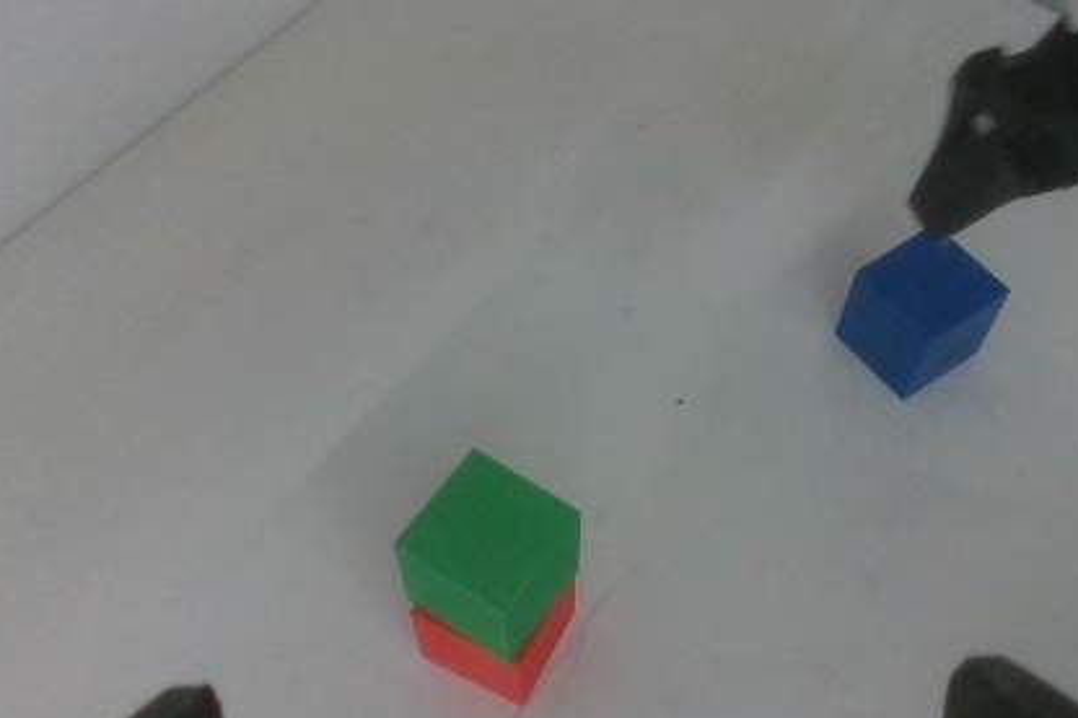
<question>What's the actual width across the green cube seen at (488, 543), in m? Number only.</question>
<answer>0.061</answer>
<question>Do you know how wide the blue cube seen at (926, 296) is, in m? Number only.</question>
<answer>0.069</answer>
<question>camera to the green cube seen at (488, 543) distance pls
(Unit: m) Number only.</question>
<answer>0.417</answer>
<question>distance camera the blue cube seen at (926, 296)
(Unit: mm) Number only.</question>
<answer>554</answer>
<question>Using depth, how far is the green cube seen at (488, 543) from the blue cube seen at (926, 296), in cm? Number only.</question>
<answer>26.4</answer>
